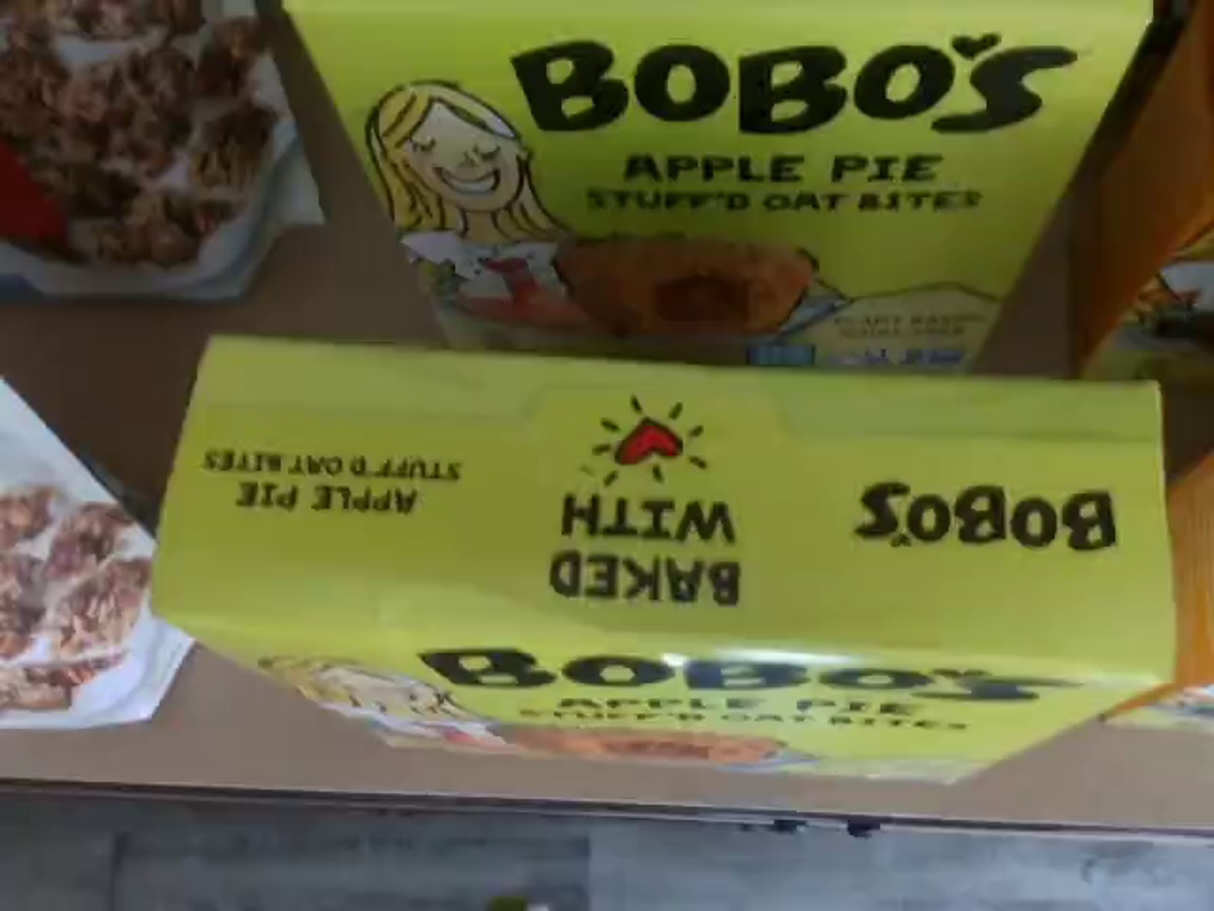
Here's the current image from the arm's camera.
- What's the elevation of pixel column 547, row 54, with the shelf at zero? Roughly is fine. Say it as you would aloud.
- one hundred forty-two millimetres
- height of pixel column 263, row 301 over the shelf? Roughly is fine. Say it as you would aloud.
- zero millimetres
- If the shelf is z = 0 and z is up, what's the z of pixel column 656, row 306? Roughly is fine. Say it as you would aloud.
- forty-five millimetres
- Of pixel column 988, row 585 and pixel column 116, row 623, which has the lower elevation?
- pixel column 116, row 623
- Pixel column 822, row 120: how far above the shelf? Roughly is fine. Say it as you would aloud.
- one hundred twenty-two millimetres
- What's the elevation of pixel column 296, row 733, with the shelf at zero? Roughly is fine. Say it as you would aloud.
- zero millimetres
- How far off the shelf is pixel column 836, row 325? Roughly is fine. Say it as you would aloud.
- thirty-five millimetres
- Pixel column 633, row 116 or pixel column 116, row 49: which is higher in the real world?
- pixel column 633, row 116
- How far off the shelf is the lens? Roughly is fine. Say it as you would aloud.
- three hundred twenty-four millimetres
